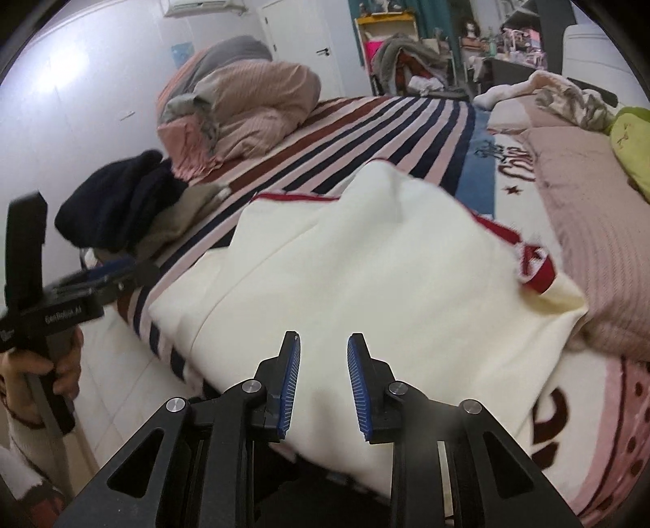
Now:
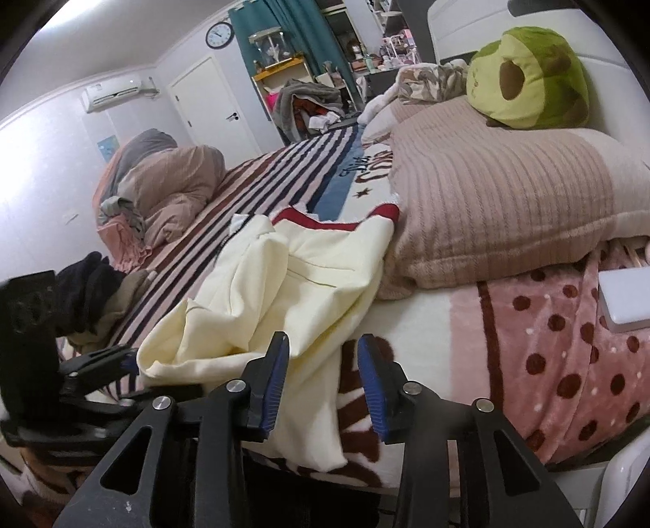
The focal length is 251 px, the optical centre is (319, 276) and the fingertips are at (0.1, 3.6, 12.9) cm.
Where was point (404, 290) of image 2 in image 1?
[581, 342]
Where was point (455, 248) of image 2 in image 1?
[631, 324]
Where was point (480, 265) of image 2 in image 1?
[633, 345]
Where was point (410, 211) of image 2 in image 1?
[616, 272]
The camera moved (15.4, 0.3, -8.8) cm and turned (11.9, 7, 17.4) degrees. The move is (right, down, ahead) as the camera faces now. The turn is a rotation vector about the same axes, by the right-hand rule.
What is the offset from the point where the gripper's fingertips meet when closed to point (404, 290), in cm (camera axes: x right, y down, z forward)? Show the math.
Same point in image 1: (581, 342)
Lens distortion: too large to triangulate
Estimated depth ≈ 23.2 cm
Right of the camera ≈ 8.2 cm
Down from the camera ≈ 1.3 cm
From the fingertips = (right, down, depth) − fingertips = (8.2, 1.3, 23.2) − (0.1, 3.6, 12.9) = (8.1, -2.3, 10.3) cm
Between the fingers? no
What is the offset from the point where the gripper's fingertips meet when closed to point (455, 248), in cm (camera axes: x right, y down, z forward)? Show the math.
Same point in image 1: (631, 324)
Lens distortion: too large to triangulate
Estimated depth ≈ 19.7 cm
Right of the camera ≈ 12.0 cm
Down from the camera ≈ -2.5 cm
From the fingertips = (right, down, depth) − fingertips = (12.0, -2.5, 19.7) − (0.1, 3.6, 12.9) = (11.9, -6.1, 6.8) cm
Between the fingers? no
